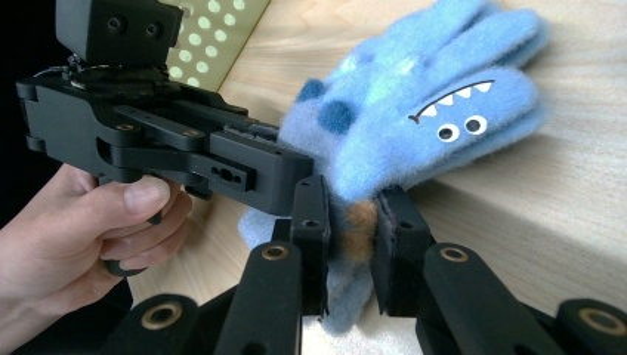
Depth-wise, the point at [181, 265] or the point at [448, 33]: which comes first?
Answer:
the point at [448, 33]
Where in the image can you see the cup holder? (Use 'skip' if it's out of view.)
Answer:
skip
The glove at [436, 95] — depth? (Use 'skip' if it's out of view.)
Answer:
9.1 cm
